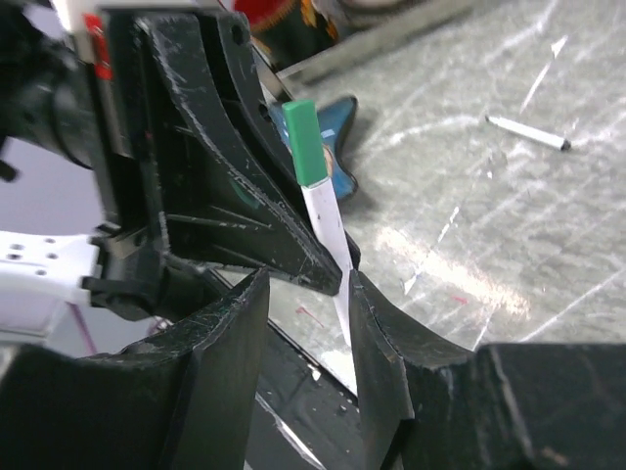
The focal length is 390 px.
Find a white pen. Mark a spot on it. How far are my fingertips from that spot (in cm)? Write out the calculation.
Where the fingertips would meet: pixel (306, 281), depth ~ 14.9 cm
White pen: pixel (549, 139), depth ~ 36.3 cm
Ahead = object depth - fingertip depth = 36.3 - 14.9 = 21.4 cm
Right of the fingertips ~ 22.4 cm
Down from the fingertips ~ -10.8 cm
Distance = sqrt(ahead**2 + right**2 + down**2) = sqrt(21.4**2 + 22.4**2 + (-10.8)**2) = 32.8 cm
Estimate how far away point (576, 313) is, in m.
0.304
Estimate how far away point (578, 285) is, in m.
0.311
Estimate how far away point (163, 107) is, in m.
0.144
